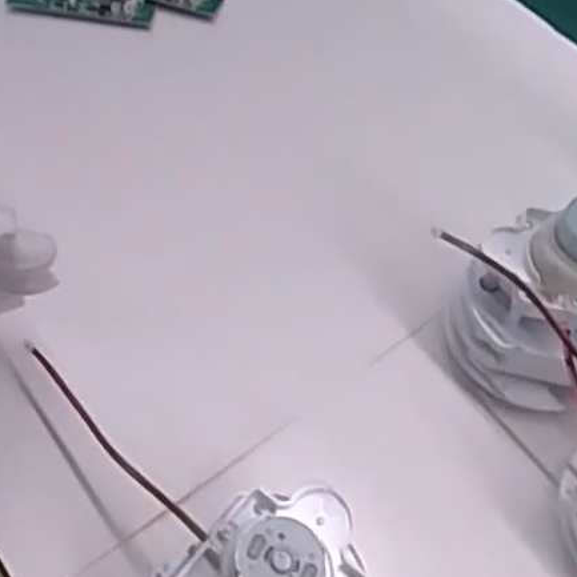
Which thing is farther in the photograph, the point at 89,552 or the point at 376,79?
the point at 376,79

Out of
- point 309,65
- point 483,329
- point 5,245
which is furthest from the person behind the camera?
point 309,65

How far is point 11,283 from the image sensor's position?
29.1 centimetres

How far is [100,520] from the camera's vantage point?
0.303 m

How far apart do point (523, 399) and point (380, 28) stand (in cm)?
30.7

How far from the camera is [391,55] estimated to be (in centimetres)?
56.6

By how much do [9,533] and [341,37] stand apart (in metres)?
0.401

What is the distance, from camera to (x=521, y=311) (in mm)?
311

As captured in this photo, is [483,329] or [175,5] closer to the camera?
[483,329]

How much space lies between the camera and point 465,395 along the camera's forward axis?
34.0 cm

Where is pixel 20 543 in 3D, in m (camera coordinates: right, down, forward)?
(-0.095, 0.090, 0.291)

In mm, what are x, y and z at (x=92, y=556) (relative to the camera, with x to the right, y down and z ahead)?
(-70, 96, 296)

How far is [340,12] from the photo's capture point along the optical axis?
0.557 m

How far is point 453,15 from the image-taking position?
1.657 ft

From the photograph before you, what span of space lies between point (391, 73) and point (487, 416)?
0.311 m

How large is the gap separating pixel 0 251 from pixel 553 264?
0.628 ft

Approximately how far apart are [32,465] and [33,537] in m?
0.029

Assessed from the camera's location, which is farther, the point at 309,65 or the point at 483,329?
the point at 309,65

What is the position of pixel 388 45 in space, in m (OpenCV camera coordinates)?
(0.068, -0.165, 0.561)

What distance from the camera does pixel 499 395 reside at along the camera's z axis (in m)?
0.339

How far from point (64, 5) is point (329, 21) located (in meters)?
0.193

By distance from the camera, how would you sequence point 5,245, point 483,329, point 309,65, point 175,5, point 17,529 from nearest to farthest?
point 5,245
point 17,529
point 483,329
point 175,5
point 309,65

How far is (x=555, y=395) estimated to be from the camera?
0.335 meters
